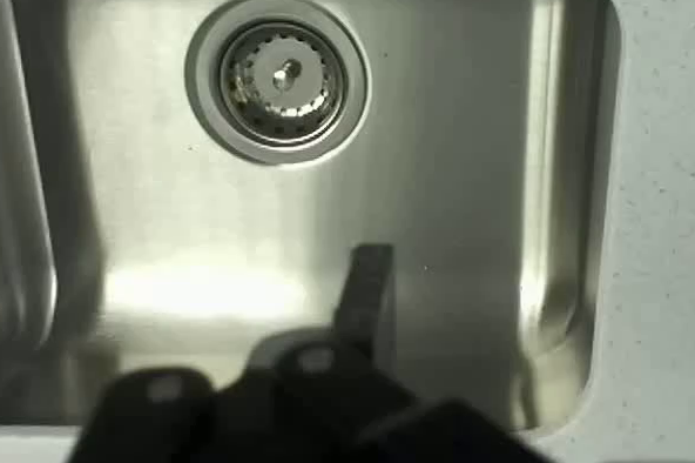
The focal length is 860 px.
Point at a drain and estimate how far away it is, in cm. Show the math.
Location: (278, 78)
Opposite edges: (188, 79), (366, 79)
Size in pixels = 366 − 188 = 178 px
Real size ≈ 11.9 cm
Distance = focal length × real size / size in pixels = 860 × 11.9 / 178 = 57.5 cm
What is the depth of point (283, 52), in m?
0.575
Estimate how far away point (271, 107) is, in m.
0.589
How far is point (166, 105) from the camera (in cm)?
57.6
